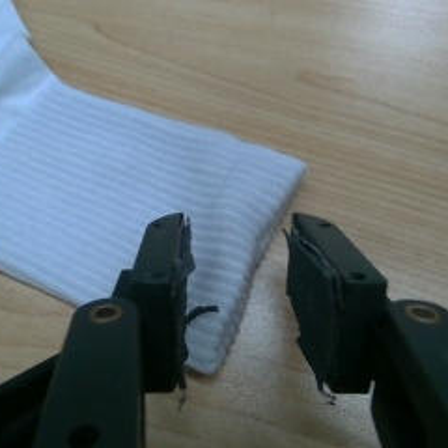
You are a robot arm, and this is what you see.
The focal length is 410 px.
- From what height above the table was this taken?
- 12.3cm
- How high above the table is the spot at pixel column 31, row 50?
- 0.0cm
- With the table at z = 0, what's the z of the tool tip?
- 1.6cm
